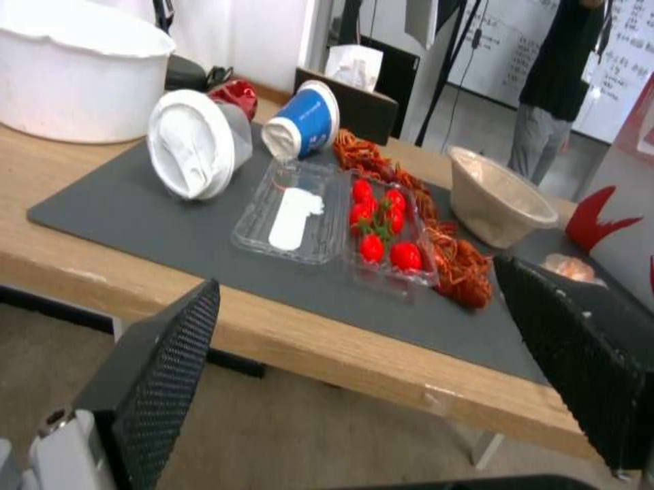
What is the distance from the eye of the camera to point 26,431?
2.966 ft

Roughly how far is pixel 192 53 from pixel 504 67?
2360 mm

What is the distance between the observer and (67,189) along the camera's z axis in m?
0.322

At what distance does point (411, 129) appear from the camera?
272.7cm

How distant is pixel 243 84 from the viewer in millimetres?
570

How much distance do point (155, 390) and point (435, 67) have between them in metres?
2.797

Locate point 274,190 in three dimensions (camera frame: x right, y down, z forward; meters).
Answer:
(-0.068, -0.057, 0.431)

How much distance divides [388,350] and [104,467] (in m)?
0.238

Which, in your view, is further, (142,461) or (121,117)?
(121,117)

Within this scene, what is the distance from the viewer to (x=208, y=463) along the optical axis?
953 mm

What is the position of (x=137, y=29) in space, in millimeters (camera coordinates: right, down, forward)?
(-292, -255, 506)

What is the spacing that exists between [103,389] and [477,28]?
276.8 cm

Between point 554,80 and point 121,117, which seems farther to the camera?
point 554,80

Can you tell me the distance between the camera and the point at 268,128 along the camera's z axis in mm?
507

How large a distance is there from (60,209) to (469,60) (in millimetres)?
2667

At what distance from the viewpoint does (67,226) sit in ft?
0.926

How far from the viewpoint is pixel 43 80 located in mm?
346

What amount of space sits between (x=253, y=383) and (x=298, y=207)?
890 millimetres

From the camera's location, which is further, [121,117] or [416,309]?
[121,117]

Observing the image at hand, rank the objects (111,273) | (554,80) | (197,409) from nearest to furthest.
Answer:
(111,273)
(197,409)
(554,80)

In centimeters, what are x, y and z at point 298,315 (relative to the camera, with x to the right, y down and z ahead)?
(-2.4, 4.2, 28.1)

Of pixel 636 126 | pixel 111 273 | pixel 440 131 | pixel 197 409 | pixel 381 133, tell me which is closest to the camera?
pixel 111 273

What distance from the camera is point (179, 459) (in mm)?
938
